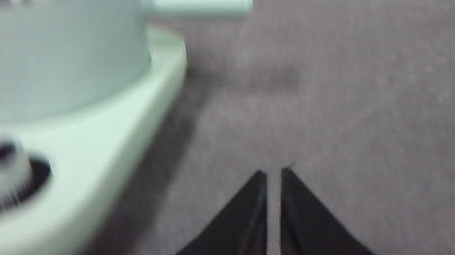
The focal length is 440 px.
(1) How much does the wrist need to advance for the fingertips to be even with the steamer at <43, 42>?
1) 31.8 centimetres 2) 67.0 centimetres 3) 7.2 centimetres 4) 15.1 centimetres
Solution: 4) 15.1 centimetres
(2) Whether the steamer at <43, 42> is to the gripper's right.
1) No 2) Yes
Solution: 1) No
